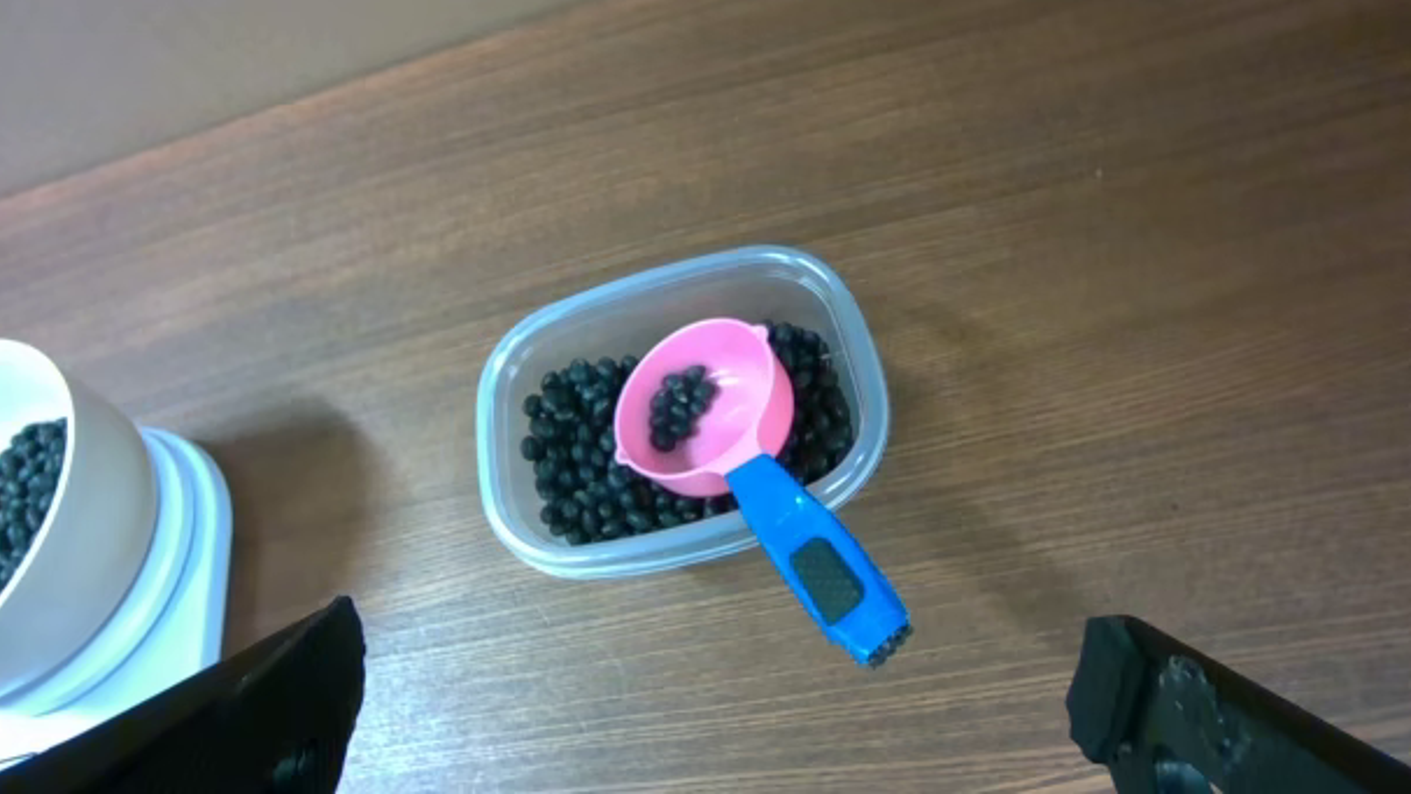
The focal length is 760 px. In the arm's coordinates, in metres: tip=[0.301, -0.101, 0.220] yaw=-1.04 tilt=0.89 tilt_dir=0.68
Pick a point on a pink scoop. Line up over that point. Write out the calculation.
Pink scoop: pixel (725, 343)
Where the gripper would land: (834, 706)
Error right in the picture ≈ -0.037 m
Error up in the picture ≈ 0.141 m
Picture right, in the arm's axes = (cos(yaw), sin(yaw)) = (cos(-1.04), sin(-1.04)) = (0.506, -0.862)
Picture up, in the arm's axes = (-sin(yaw), cos(yaw)) = (0.862, 0.506)
Move = error right · picture right + error up · picture up = -0.037 · (0.506, -0.862) + 0.141 · (0.862, 0.506) = (0.103, 0.103) m
Goal = tip + move = (0.301, -0.101) + (0.103, 0.103) = (0.404, 0.002) m
Distance to move = √(0.103² + 0.103²) = 0.146 m
Lined up before the move (within 0.02 m)? 0.146 ≥ 0.02, so no
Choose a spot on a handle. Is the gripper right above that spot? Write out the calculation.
Handle: pixel (844, 592)
Where the gripper would land: (834, 706)
Error right in the picture ≈ 0.010 m
Error up in the picture ≈ 0.029 m
Picture right, in the arm's axes = (cos(yaw), sin(yaw)) = (cos(-1.04), sin(-1.04)) = (0.506, -0.862)
Picture up, in the arm's axes = (-sin(yaw), cos(yaw)) = (0.862, 0.506)
Move = error right · picture right + error up · picture up = 0.010 · (0.506, -0.862) + 0.029 · (0.862, 0.506) = (0.030, 0.006) m
Goal = tip + move = (0.301, -0.101) + (0.030, 0.006) = (0.331, -0.095) m
Distance to move = √(0.030² + 0.006²) = 0.031 m
Lined up (within 0.02 m)? 0.031 ≥ 0.02, so no
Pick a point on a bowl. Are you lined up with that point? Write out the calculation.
Bowl: pixel (64, 594)
Where the gripper would land: (834, 706)
Error right in the picture ≈ -0.307 m
Error up in the picture ≈ 0.038 m
Picture right, in the arm's axes = (cos(yaw), sin(yaw)) = (cos(-1.04), sin(-1.04)) = (0.506, -0.862)
Picture up, in the arm's axes = (-sin(yaw), cos(yaw)) = (0.862, 0.506)
Move = error right · picture right + error up · picture up = -0.307 · (0.506, -0.862) + 0.038 · (0.862, 0.506) = (-0.123, 0.284) m
Goal = tip + move = (0.301, -0.101) + (-0.123, 0.284) = (0.178, 0.183) m
Distance to move = √((-0.123)² + 0.284²) = 0.309 m
Lined up (within 0.02 m)? 0.309 ≥ 0.02, so no
